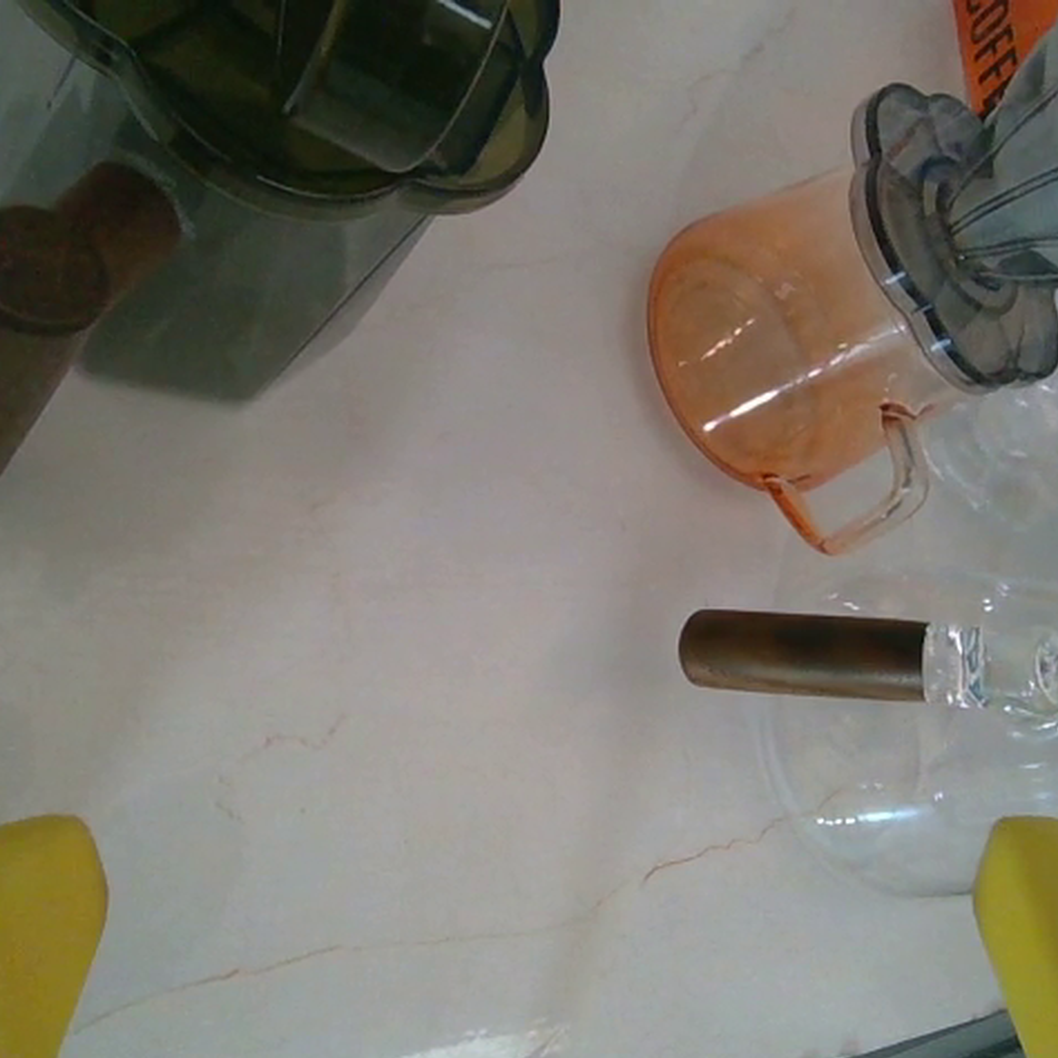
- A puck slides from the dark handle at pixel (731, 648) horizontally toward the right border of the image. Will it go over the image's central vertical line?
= no
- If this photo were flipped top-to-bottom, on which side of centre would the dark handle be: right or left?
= right
